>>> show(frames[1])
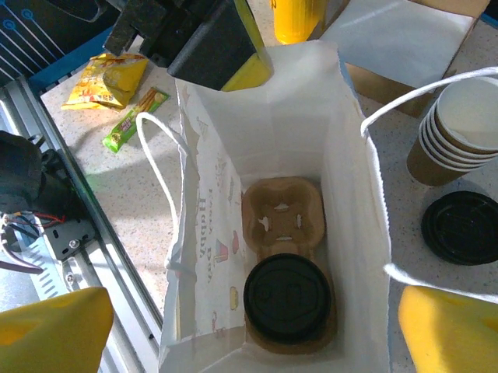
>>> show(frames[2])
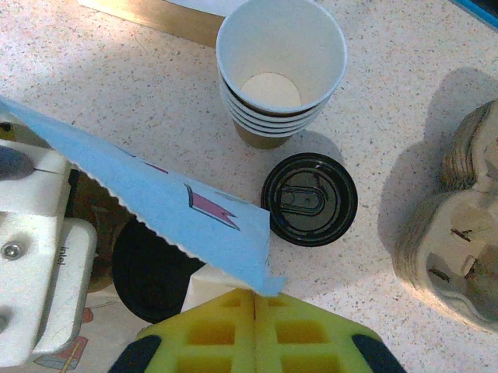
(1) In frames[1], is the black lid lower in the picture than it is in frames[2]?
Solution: yes
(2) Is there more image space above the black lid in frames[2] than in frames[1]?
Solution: no
